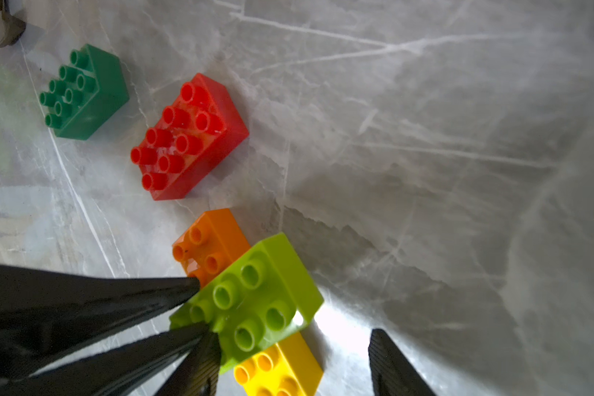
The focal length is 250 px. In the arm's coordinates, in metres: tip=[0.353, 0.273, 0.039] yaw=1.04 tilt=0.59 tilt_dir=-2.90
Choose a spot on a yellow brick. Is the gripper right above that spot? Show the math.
Yellow brick: at (281, 386)
Spot straight below the gripper: (316, 310)
Offset right in the picture: about -0.009 m
Offset up in the picture: about -0.026 m
Picture right, in the arm's axes = (cos(yaw), sin(yaw)) = (cos(1.04), sin(1.04)) = (0.506, 0.862)
Picture up, in the arm's axes = (-sin(yaw), cos(yaw)) = (-0.862, 0.506)
Move = offset right * picture right + offset up * picture up = -0.009 * (0.506, 0.862) + (-0.026) * (-0.862, 0.506) = (0.018, -0.021) m
Goal = tip + move = (0.353, 0.273) + (0.018, -0.021) = (0.371, 0.252) m
Length of the move = sqrt(0.018^2 + (-0.021)^2) = 0.028 m
Lined up (within 0.02 m)? 0.028 >= 0.02, so no
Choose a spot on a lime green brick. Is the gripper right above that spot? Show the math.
Lime green brick: at (262, 291)
Spot straight below the gripper: (316, 310)
Offset right in the picture: about -0.008 m
Offset up in the picture: about 0.021 m
Picture right, in the arm's axes = (cos(yaw), sin(yaw)) = (cos(1.04), sin(1.04)) = (0.506, 0.862)
Picture up, in the arm's axes = (-sin(yaw), cos(yaw)) = (-0.862, 0.506)
Move = offset right * picture right + offset up * picture up = -0.008 * (0.506, 0.862) + 0.021 * (-0.862, 0.506) = (-0.022, 0.004) m
Goal = tip + move = (0.353, 0.273) + (-0.022, 0.004) = (0.331, 0.277) m
Length of the move = sqrt((-0.022)^2 + 0.004^2) = 0.022 m
Lined up (within 0.02 m)? 0.022 >= 0.02, so no
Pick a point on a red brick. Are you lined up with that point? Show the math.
Red brick: at (189, 135)
Spot straight below the gripper: (316, 310)
Offset right in the picture: about -0.059 m
Offset up in the picture: about 0.081 m
Picture right, in the arm's axes = (cos(yaw), sin(yaw)) = (cos(1.04), sin(1.04)) = (0.506, 0.862)
Picture up, in the arm's axes = (-sin(yaw), cos(yaw)) = (-0.862, 0.506)
Move = offset right * picture right + offset up * picture up = -0.059 * (0.506, 0.862) + 0.081 * (-0.862, 0.506) = (-0.100, -0.010) m
Goal = tip + move = (0.353, 0.273) + (-0.100, -0.010) = (0.253, 0.263) m
Length of the move = sqrt((-0.100)^2 + (-0.010)^2) = 0.100 m
Lined up (within 0.02 m)? 0.100 >= 0.02, so no
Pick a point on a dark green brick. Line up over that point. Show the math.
Dark green brick: at (85, 89)
Spot straight below the gripper: (316, 310)
Offset right in the picture: about -0.145 m
Offset up in the picture: about 0.115 m
Picture right, in the arm's axes = (cos(yaw), sin(yaw)) = (cos(1.04), sin(1.04)) = (0.506, 0.862)
Picture up, in the arm's axes = (-sin(yaw), cos(yaw)) = (-0.862, 0.506)
Move = offset right * picture right + offset up * picture up = -0.145 * (0.506, 0.862) + 0.115 * (-0.862, 0.506) = (-0.172, -0.067) m
Goal = tip + move = (0.353, 0.273) + (-0.172, -0.067) = (0.181, 0.206) m
Length of the move = sqrt((-0.172)^2 + (-0.067)^2) = 0.185 m
Lined up before moving (within 0.02 m)? 0.185 >= 0.02, so no
